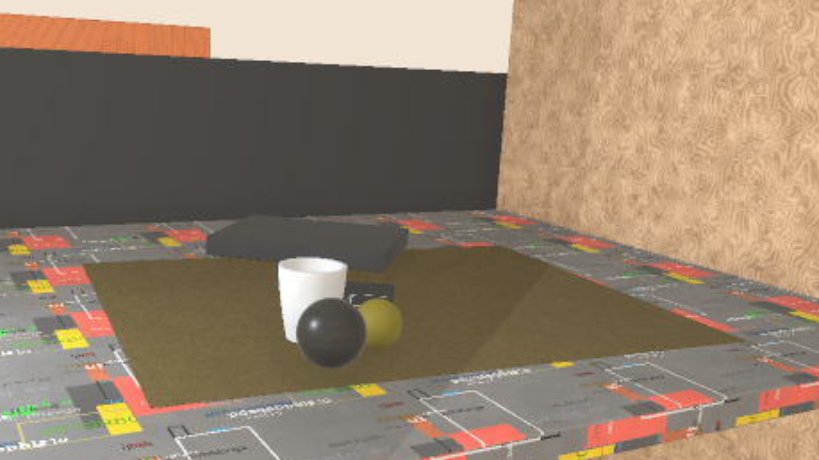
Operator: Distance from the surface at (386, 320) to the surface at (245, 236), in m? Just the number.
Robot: 0.390
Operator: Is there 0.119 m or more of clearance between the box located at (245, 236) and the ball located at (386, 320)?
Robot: Yes
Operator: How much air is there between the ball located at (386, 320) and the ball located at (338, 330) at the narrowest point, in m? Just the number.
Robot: 0.018
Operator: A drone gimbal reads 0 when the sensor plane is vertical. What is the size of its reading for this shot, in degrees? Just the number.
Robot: 11
